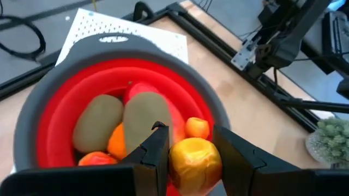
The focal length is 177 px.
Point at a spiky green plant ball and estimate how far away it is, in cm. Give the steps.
Location: (330, 138)
Opposite edges: (327, 118), (327, 164)
Size in the image = 164 - 118 = 46 px
True size: about 12.5 cm
Distance from the camera = focal length * true size / size in the image = 177 * 12.5 / 46 = 48.1 cm
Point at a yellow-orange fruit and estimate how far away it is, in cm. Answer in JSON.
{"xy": [196, 159], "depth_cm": 8.4}
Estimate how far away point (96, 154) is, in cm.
18.1
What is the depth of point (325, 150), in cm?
45.8
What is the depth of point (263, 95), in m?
0.590
